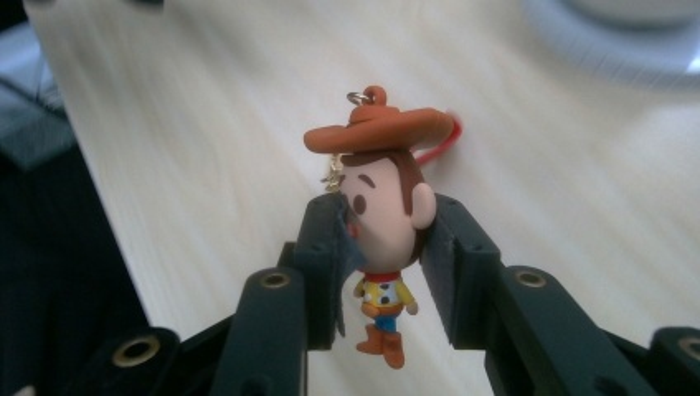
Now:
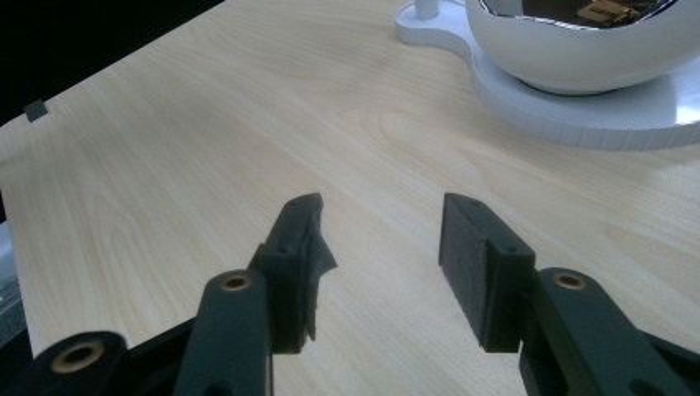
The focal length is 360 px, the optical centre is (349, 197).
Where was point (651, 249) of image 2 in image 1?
[618, 168]
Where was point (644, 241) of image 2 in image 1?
[616, 161]
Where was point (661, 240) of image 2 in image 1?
[629, 163]
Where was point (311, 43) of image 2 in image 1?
out of view
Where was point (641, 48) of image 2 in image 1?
out of view
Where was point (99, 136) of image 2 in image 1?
out of view
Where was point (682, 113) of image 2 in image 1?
[696, 59]
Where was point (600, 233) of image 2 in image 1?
[584, 148]
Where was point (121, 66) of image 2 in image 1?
out of view
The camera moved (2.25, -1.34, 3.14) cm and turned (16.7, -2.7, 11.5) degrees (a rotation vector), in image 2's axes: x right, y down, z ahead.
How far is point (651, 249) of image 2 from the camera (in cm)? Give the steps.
Match in image 1: (618, 168)
Lens distortion: small
Corrected for the turn = (618, 168) rotated by (-16.7, 2.7, -11.5) degrees = (643, 217)
Disparity in y = 217 - 249 = -32 px
Pixels from centre = 217 - 197 = 20 px
Depth = (focal length · move down - pixels from centre · move ahead) / disparity = (360 · (-1.34) - 20 · 3.14) / (-32) = (-482.4 - 62.8) / (-32) = -545.2 / (-32) = 17.0 cm
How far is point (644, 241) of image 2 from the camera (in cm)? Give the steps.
Match in image 1: (616, 161)
Lens distortion: small
Corrected for the turn = (616, 161) rotated by (-16.7, 2.7, -11.5) degrees = (638, 210)
Disparity in y = 210 - 241 = -31 px
Pixels from centre = 210 - 197 = 13 px
Depth = (focal length · move down - pixels from centre · move ahead) / disparity = (360 · (-1.34) - 13 · 3.14) / (-31) = (-482.4 - 40.82) / (-31) = -523.22 / (-31) = 16.9 cm
